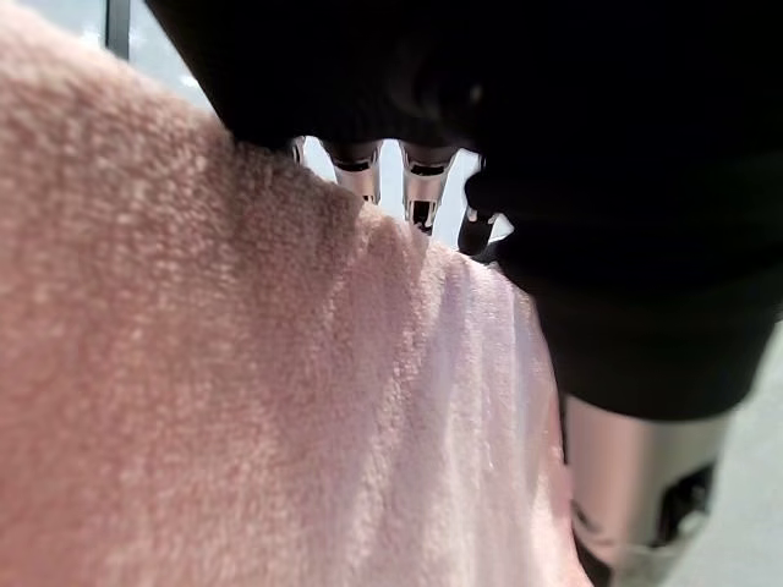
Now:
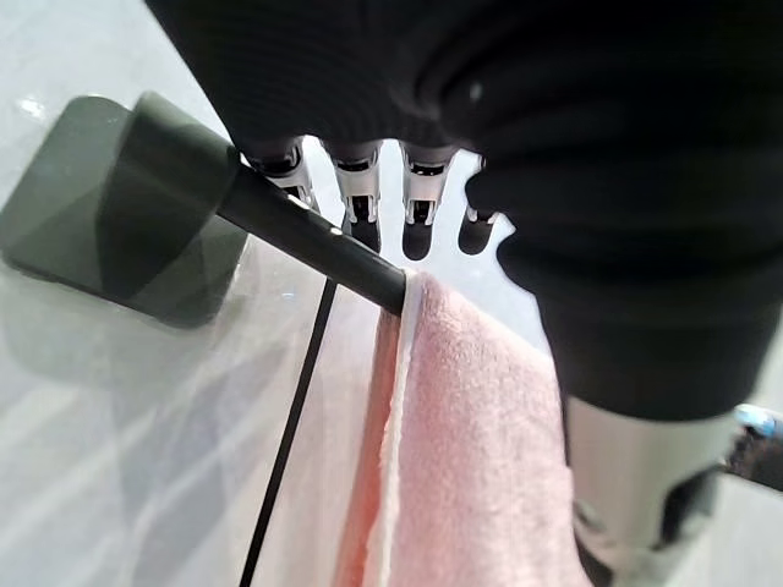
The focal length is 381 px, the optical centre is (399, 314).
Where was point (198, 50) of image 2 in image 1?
on the gripper
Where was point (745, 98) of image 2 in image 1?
on the gripper
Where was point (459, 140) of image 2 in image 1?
on the gripper
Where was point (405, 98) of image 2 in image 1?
on the gripper
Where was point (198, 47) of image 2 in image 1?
on the gripper
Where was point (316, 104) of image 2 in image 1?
on the gripper
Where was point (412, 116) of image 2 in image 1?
on the gripper
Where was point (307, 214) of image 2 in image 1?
moved
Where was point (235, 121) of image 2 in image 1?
on the gripper
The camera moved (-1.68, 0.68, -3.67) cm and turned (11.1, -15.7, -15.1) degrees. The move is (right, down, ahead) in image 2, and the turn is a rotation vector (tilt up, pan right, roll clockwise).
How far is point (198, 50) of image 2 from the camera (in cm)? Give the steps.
Same point in image 1: it moves with the camera, so can't triangulate
Estimated depth ≈ 6.6 cm
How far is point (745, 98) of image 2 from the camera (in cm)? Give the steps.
Same point in image 1: it moves with the camera, so can't triangulate
Estimated depth ≈ 4.0 cm
